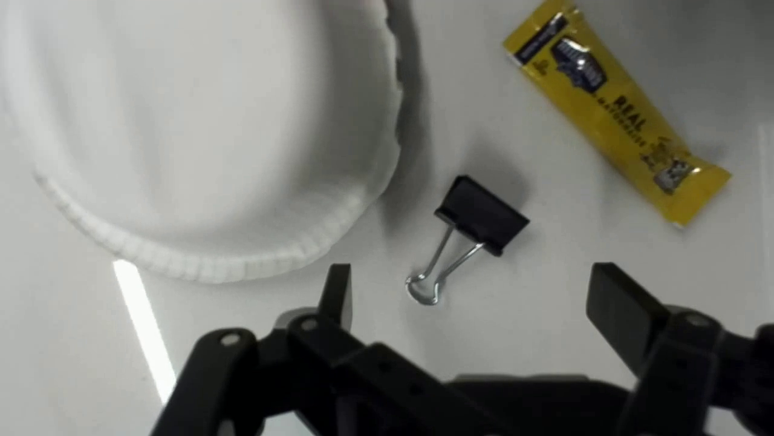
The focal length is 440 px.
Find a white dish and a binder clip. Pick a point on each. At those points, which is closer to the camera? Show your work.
White dish: pixel (202, 111), depth ≈ 13.5 cm
Binder clip: pixel (474, 212), depth ≈ 17.8 cm
Compare the depths: 13.5 < 17.8
Closer to the camera: white dish
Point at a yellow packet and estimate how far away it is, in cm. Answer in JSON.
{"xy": [560, 53], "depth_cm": 17.3}
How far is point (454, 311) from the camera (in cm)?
19.7
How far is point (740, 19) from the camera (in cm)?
18.0
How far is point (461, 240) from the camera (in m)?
0.190
